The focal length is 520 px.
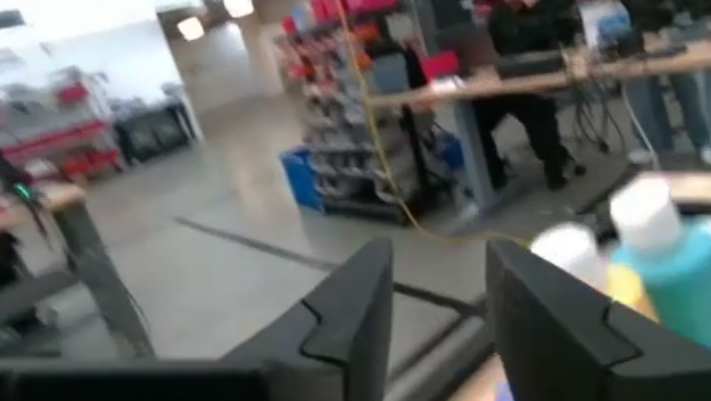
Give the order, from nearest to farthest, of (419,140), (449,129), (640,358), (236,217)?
(640,358) < (419,140) < (449,129) < (236,217)

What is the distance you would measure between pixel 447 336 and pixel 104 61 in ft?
15.17

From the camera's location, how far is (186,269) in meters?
3.34

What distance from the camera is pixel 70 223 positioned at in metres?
2.24

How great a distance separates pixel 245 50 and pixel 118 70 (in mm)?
1238

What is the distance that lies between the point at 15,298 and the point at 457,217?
2075 millimetres

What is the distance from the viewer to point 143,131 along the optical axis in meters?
5.39

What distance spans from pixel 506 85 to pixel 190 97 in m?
4.11

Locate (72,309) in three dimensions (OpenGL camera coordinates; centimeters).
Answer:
(-150.7, -57.9, -289.6)

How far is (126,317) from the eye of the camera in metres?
2.42

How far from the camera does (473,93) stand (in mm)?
2131

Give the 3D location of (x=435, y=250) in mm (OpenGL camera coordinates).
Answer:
(403, -249, -2579)

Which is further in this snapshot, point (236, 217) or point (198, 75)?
point (198, 75)

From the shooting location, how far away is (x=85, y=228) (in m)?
2.27

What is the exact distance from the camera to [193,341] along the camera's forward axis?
2.45 metres

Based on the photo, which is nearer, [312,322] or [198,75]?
[312,322]

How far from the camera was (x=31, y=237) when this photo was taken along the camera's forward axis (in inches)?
95.54

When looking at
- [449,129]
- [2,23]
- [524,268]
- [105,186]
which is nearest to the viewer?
[524,268]

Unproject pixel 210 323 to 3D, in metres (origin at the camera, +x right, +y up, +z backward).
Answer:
(-0.690, -0.590, -2.569)

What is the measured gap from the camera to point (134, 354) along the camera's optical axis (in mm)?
2477

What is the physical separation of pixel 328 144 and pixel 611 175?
5.506 ft

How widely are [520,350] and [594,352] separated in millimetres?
25
